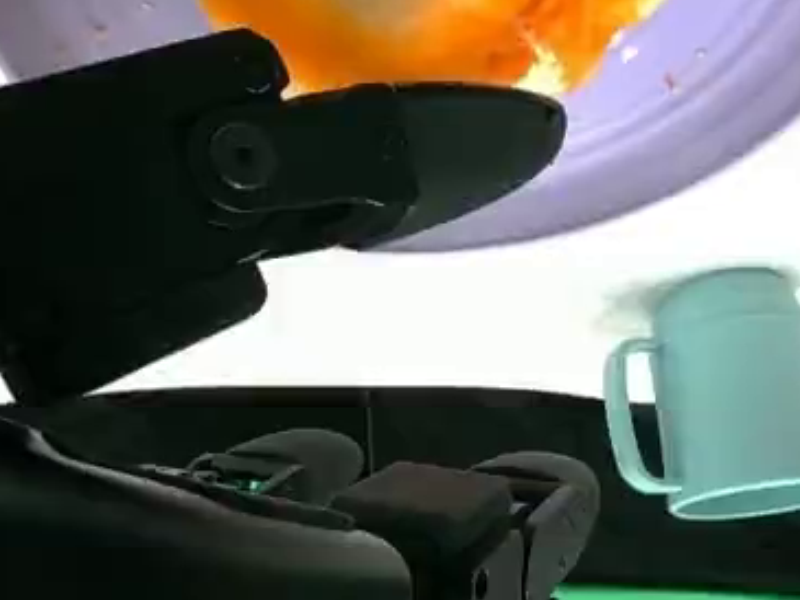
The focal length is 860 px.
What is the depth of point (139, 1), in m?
0.20
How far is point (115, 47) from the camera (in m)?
0.20
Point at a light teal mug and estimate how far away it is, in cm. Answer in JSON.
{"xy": [757, 445], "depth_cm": 34.0}
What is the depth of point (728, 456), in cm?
34.3
